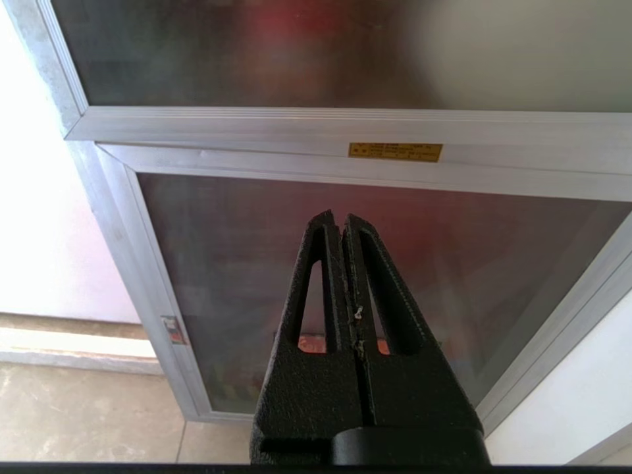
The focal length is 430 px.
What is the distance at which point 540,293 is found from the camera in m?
0.590

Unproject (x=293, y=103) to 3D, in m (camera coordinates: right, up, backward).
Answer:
(-0.021, 0.122, -0.389)

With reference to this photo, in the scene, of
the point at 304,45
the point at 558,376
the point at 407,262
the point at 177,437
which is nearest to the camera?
the point at 304,45

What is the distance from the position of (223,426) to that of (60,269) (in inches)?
22.69

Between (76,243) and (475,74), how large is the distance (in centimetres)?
86.8

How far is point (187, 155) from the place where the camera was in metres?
0.427

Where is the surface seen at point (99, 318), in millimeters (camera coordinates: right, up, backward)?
(-590, -222, -1134)

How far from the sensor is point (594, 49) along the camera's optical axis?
34.3 cm

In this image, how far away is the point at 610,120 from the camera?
388 millimetres

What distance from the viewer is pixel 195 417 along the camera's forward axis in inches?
39.31

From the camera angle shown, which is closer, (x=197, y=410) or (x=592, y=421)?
(x=592, y=421)

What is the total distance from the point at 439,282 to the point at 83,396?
42.53 inches

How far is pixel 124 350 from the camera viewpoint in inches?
46.47

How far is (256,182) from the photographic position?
1.480ft

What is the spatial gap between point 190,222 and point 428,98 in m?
0.300

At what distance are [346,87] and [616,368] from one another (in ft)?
1.893

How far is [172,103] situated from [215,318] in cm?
37.7

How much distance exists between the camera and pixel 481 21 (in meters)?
0.330

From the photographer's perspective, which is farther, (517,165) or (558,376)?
(558,376)

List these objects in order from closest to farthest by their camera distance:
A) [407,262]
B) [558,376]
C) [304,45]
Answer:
1. [304,45]
2. [407,262]
3. [558,376]

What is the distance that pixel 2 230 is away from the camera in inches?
35.19

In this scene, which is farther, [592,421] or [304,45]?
[592,421]

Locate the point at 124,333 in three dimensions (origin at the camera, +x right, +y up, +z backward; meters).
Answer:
(-0.523, -0.262, -1.139)
